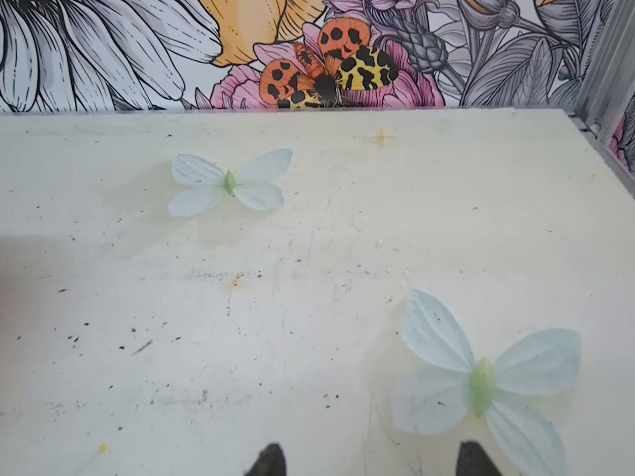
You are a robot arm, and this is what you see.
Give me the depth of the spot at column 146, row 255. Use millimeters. It's 273 millimeters away.
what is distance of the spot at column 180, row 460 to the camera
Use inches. Around 7.1 inches.
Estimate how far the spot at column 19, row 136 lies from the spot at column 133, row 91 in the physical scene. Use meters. About 0.112 meters.
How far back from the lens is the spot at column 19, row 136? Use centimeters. It's about 38.9 centimeters away.
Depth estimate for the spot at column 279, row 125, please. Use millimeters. Looks like 371 millimeters.
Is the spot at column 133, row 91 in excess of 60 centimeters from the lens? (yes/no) No
